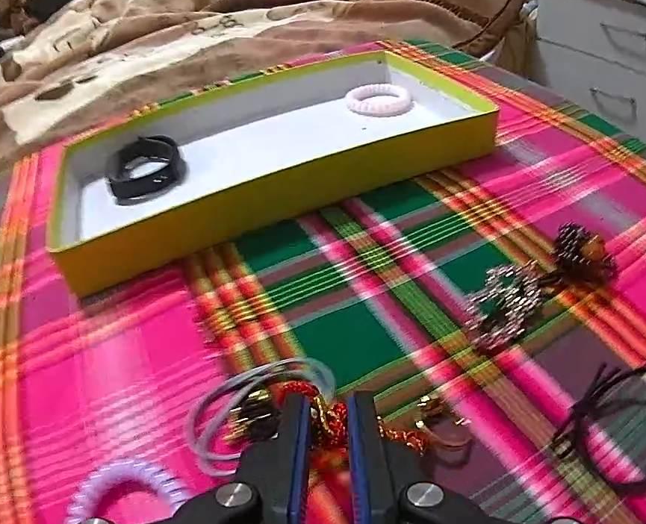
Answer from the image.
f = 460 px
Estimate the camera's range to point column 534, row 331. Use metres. 0.183m
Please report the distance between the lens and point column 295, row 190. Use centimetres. 24.6cm
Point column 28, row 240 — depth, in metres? 0.277m
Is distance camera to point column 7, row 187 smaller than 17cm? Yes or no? No
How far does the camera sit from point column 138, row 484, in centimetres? 14.7cm
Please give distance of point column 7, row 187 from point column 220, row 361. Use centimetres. 31.8cm
